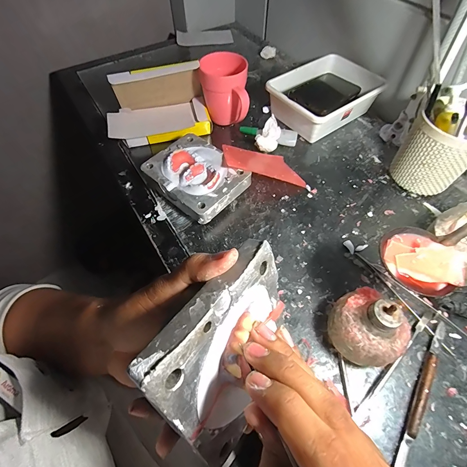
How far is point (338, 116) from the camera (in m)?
0.494
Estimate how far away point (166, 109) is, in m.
0.431
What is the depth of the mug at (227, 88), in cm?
49.5
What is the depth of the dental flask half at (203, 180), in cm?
42.8
